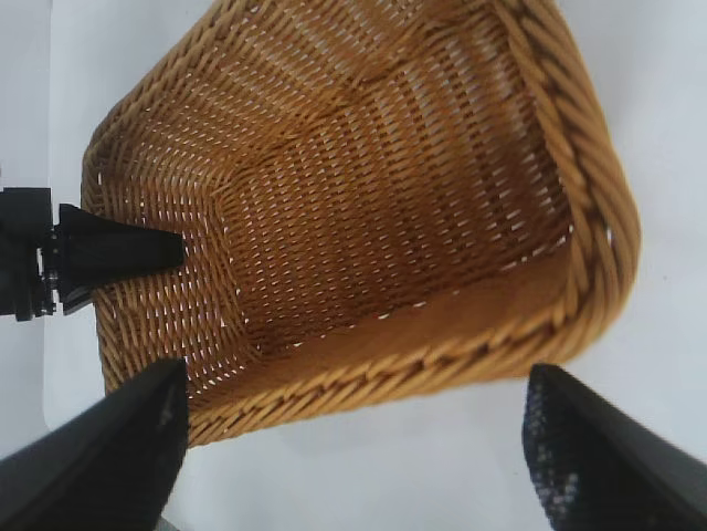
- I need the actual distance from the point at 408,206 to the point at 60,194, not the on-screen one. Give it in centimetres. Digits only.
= 47.6
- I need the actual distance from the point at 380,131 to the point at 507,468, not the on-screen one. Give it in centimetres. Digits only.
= 20.4
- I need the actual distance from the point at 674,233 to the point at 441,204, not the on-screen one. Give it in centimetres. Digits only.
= 11.3
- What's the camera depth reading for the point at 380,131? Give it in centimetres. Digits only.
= 33.2
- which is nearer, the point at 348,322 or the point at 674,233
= point at 674,233
